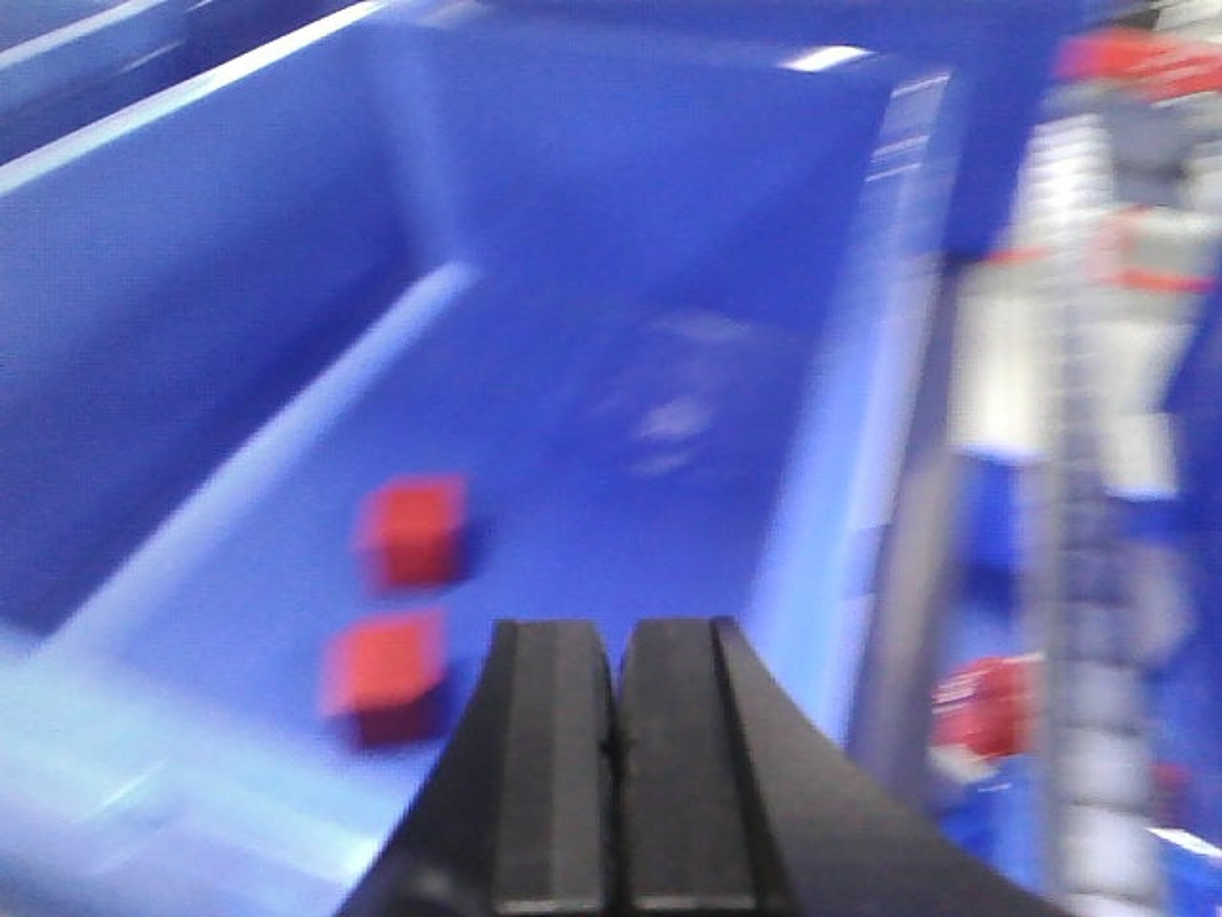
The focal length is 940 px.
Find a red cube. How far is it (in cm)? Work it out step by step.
Location: (384, 677)
Opposite edges: (383, 616), (383, 744)
Span in pixels = 744 - 616 = 128 px
True span: about 4.8 cm
Distance = focal length * true span / span in pixels = 940 * 4.8 / 128 = 35.2 cm
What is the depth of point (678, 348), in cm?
59.1
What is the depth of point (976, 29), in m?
0.57
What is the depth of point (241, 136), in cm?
48.3
